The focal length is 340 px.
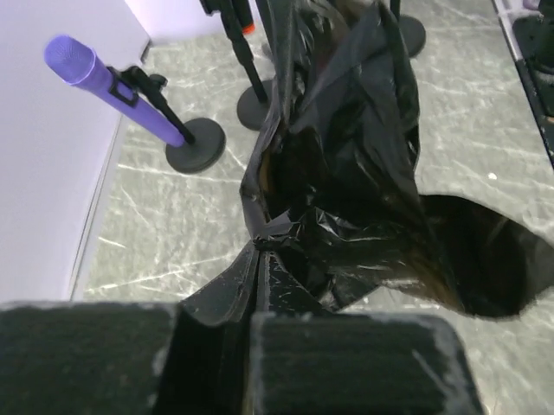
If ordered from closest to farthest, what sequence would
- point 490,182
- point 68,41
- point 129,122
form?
point 68,41 < point 490,182 < point 129,122

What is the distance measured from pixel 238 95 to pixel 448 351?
0.67 m

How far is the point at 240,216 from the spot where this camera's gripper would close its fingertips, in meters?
0.39

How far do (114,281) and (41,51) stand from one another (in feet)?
1.31

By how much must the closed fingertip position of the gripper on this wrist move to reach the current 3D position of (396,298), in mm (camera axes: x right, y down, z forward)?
(159, 96, 281)

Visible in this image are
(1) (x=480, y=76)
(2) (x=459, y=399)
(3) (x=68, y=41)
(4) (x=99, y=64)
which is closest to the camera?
(2) (x=459, y=399)

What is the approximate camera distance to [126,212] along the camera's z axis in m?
0.60

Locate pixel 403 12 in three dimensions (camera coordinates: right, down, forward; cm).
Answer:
(24.1, -37.1, 63.0)

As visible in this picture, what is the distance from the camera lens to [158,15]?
763 millimetres

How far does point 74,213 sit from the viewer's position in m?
0.62

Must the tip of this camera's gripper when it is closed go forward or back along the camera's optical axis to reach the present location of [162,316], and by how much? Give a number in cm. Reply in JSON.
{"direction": "back", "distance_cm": 11.5}

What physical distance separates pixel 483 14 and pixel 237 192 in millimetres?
526

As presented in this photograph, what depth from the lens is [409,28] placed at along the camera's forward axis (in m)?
0.59

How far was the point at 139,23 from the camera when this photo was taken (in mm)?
793

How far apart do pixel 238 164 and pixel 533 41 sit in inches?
19.79

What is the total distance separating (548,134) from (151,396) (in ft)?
1.95

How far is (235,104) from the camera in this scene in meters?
0.64

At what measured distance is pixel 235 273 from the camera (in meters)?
0.10

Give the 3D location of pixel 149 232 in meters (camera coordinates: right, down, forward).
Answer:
(-0.214, 0.038, 0.572)

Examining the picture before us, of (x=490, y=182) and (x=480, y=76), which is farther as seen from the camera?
(x=480, y=76)

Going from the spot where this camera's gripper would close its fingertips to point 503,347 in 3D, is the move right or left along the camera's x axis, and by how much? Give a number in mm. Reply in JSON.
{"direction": "right", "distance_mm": 264}

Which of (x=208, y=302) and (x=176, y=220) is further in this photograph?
(x=176, y=220)

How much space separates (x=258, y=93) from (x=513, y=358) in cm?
51.6

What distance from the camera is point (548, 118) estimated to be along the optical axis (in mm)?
474

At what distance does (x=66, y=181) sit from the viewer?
60.1cm

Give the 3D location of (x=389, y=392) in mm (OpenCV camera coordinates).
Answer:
(10, 16, 30)

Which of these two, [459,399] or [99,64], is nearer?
[459,399]
